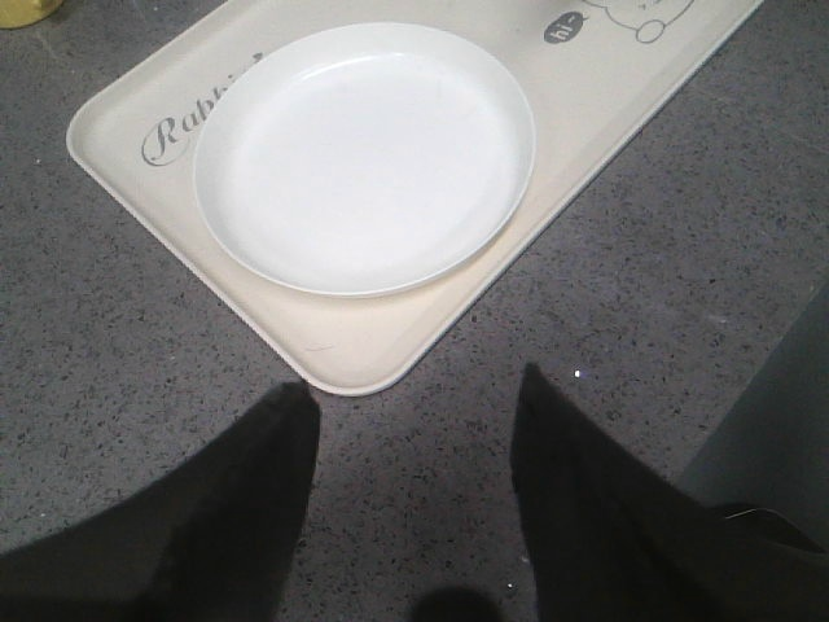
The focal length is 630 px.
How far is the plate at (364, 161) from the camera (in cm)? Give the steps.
Real span ≈ 18.4 cm
Edge pixels: (194, 159), (533, 159)
Apparent span = 533 - 194 = 339 px
Distance from the camera = focal length · real span / apparent span = 630 · 18.4 / 339 = 34.2 cm
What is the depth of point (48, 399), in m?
0.310
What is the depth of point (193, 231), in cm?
34.7
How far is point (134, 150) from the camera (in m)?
0.380
